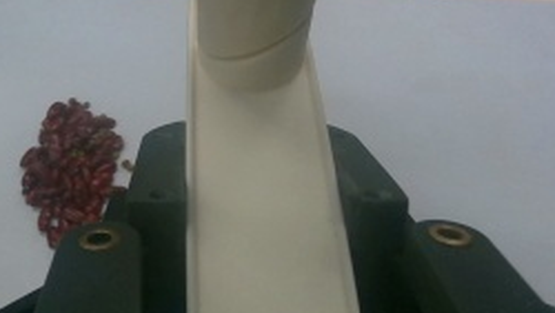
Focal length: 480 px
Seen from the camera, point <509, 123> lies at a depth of 273 mm.
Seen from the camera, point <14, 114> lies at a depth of 326 mm.
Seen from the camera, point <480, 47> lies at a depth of 323 mm.
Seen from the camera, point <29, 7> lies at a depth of 447 mm.
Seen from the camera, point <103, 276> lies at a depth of 62 mm.
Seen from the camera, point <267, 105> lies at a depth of 94 mm.
